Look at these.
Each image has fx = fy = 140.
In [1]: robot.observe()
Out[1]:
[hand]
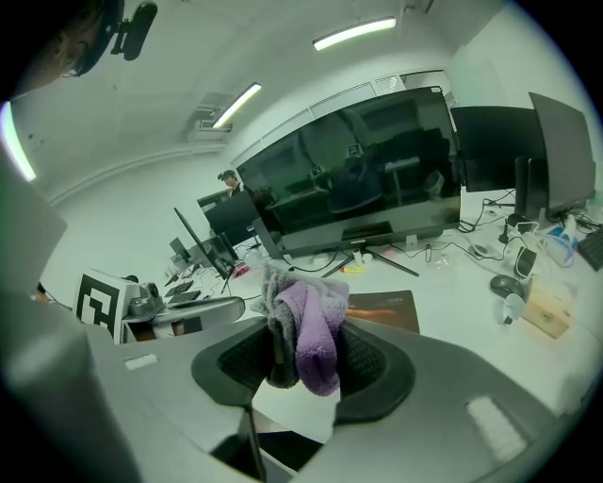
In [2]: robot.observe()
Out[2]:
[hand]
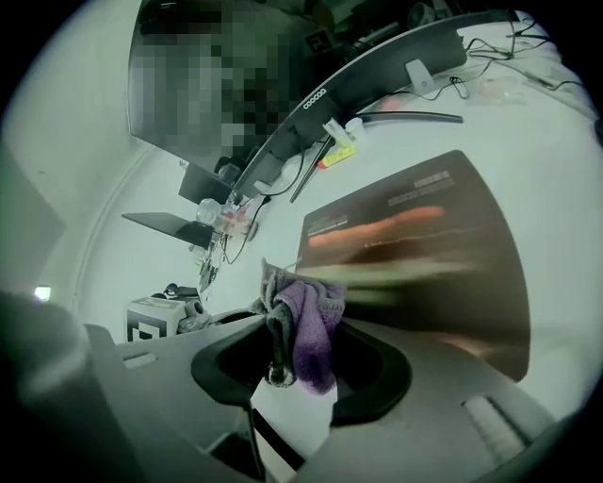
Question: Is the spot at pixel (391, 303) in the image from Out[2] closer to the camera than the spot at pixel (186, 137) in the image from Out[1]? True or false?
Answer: true

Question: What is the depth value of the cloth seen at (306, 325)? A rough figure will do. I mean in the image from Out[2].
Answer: 8 cm

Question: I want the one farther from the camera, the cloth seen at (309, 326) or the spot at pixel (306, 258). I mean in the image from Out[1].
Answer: the spot at pixel (306, 258)

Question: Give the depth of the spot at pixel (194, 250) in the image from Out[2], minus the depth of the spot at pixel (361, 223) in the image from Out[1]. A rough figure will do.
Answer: 104 cm

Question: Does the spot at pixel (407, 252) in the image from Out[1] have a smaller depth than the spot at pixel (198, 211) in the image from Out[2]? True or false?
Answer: false

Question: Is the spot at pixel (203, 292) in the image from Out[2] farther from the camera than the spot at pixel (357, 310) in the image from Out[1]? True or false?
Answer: true

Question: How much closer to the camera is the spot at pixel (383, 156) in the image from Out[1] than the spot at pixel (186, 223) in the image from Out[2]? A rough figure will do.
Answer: 28 cm

